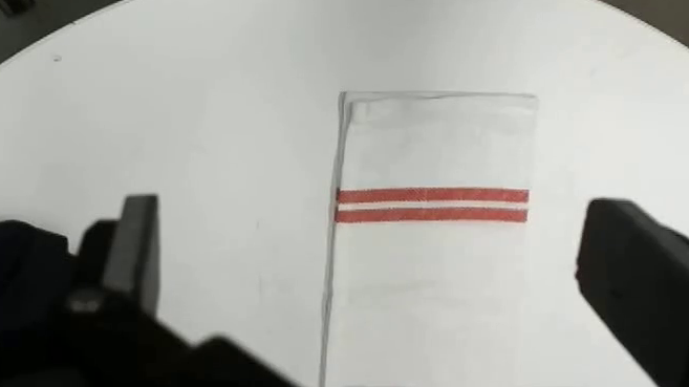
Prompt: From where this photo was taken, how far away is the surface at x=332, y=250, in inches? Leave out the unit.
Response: 23.5

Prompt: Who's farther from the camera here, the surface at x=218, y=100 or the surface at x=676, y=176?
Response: surface at x=676, y=176

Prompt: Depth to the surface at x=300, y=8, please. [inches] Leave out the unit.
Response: 21.9

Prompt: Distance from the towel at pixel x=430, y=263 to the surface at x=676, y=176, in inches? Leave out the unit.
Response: 8.4

